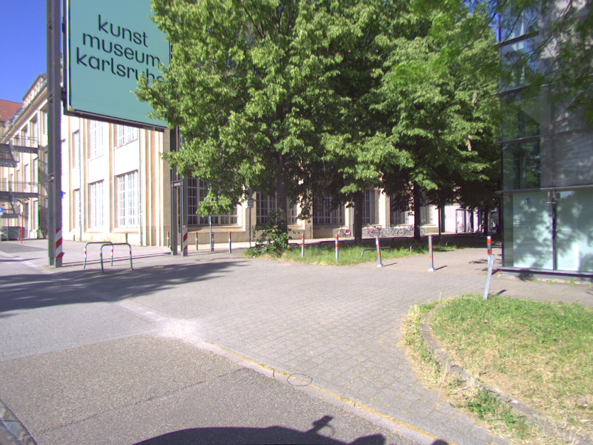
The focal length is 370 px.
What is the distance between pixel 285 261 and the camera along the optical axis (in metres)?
12.9

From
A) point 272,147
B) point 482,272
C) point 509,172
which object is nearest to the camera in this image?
point 482,272

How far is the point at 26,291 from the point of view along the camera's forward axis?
27.8ft

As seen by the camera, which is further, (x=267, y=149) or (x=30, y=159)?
(x=30, y=159)

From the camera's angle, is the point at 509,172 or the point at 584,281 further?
the point at 509,172

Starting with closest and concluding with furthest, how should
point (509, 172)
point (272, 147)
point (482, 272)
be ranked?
1. point (482, 272)
2. point (272, 147)
3. point (509, 172)

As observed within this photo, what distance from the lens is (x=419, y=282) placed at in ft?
27.1

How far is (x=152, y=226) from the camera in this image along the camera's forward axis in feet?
70.1

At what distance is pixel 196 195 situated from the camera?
2347 centimetres

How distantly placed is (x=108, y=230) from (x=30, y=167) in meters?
31.0

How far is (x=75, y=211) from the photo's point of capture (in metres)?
34.3

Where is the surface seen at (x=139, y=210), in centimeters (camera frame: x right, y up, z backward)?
(-917, 70, -2141)

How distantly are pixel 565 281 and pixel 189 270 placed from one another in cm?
949

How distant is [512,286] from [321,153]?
707cm

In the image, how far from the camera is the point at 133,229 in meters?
23.9

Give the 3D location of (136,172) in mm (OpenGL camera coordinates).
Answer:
(-10284, 3075, -23456)

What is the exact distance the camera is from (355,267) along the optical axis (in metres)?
11.4

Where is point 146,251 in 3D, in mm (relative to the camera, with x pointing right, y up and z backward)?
(-8103, -1510, -19796)

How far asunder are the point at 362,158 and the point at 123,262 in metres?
9.89

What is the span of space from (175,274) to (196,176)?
3020 millimetres

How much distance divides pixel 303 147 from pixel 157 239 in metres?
13.3

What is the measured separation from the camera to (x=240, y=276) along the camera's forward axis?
10.2 m
